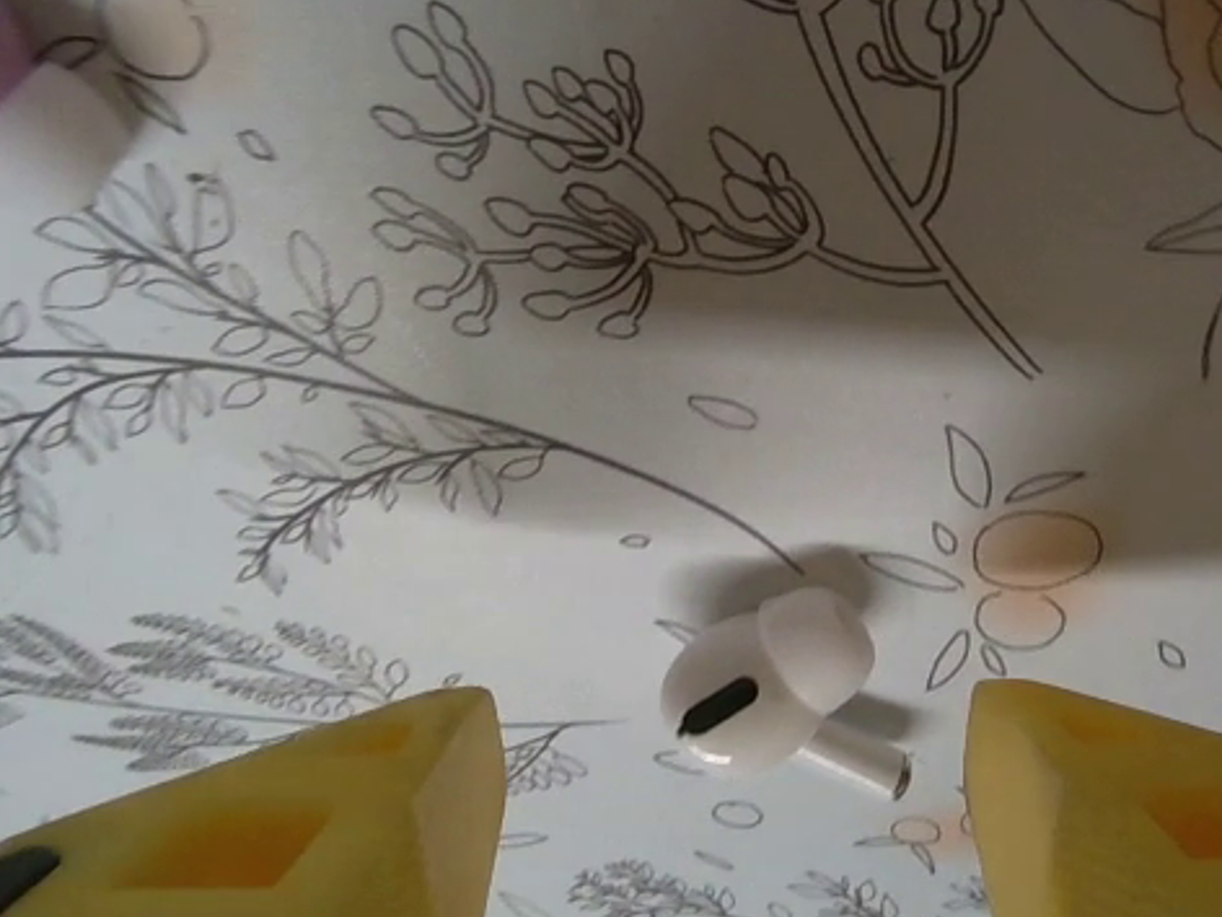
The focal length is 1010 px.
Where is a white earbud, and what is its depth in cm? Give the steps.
Pixel: (757, 685)
Edges: (684, 745), (859, 690)
Apparent size = √((859 - 684)² + (745 - 690)²) = 183 px
True size ≈ 1.9 cm
Distance = focal length · true size / apparent size = 1010 · 1.9 / 183 = 10.5 cm
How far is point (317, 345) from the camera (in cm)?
9.8
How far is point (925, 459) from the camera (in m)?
0.098
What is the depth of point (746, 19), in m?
0.078
